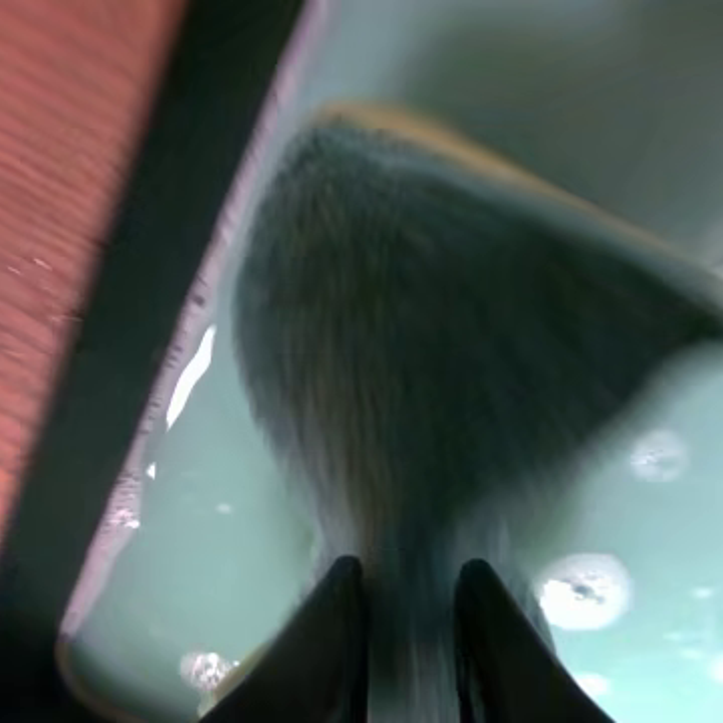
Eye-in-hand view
Point to a dark sponge.

x=446, y=344

